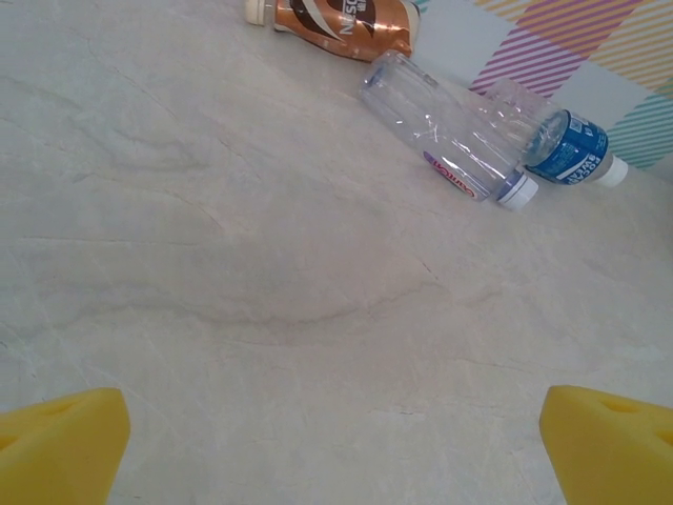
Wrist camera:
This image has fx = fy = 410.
Question: Wiping the photo from its right edge toward its left edge, which gets reached sooner, the white cap at (617, 170) or the bottle at (454, 139)?
Answer: the white cap

Question: If something is placed just left of the bottle at (454, 139) in the picture, is it on the side of the bottle at (454, 139) that faces the white cap at (617, 170)?
Answer: no

